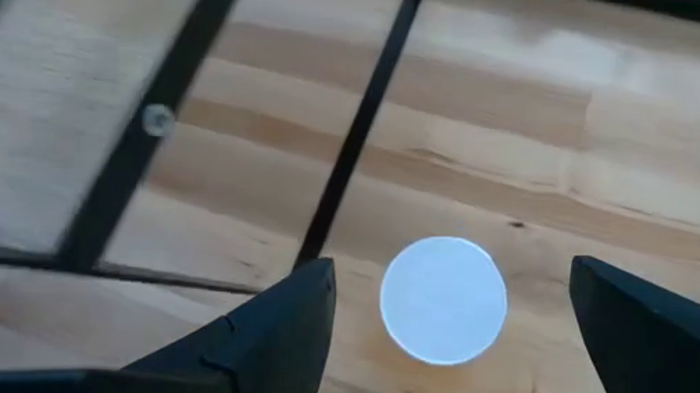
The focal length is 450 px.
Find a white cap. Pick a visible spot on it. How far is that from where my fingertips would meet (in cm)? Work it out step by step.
Where the fingertips would meet: pixel (460, 276), depth ~ 10.9 cm
White cap: pixel (443, 292), depth ~ 15.6 cm
Forward = object depth - fingertip depth = 15.6 - 10.9 = 4.7 cm
Right of the fingertips ~ -0.1 cm
Down from the fingertips ~ 1.4 cm
Distance = sqrt(forward**2 + right**2 + down**2) = sqrt(4.7**2 + (-0.1)**2 + 1.4**2) = 4.9 cm
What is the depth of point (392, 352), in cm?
21.7
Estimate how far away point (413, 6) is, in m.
0.269
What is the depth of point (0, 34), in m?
0.281
